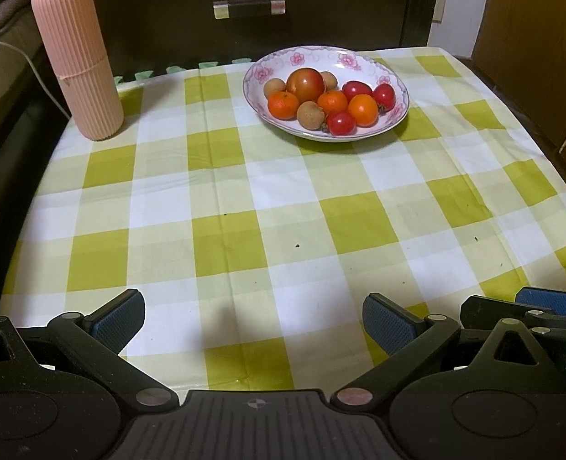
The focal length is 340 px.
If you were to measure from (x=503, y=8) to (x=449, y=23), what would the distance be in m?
0.18

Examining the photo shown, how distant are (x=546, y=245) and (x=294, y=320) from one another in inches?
10.37

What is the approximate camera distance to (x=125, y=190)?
0.30m

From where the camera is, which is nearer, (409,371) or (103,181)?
(409,371)

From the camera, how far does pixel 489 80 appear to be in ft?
2.69

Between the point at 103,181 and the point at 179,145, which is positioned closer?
the point at 103,181

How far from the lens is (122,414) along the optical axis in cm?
5.5

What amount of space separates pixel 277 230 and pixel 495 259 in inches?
7.83

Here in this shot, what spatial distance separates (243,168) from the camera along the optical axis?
0.32m

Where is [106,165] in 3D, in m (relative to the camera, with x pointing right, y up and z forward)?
(-0.181, 0.065, 0.314)

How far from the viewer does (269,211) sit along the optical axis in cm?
29.0

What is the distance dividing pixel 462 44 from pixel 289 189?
3.076ft

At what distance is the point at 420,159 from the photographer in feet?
1.08

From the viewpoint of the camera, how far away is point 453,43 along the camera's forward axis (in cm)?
83.4

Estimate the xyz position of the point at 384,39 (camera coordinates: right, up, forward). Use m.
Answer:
(0.154, 0.277, 0.432)

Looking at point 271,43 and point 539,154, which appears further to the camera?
point 271,43

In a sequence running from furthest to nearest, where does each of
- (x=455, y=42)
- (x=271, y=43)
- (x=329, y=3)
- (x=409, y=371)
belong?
(x=455, y=42)
(x=271, y=43)
(x=329, y=3)
(x=409, y=371)

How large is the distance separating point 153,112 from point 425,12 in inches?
16.06

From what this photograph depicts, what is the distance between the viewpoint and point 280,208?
0.29 m

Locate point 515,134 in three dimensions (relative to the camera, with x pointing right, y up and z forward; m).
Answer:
(0.302, 0.118, 0.353)

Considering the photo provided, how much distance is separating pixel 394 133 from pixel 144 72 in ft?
1.12

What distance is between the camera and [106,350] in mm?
75

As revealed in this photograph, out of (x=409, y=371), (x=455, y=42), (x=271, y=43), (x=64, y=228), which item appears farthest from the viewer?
(x=455, y=42)
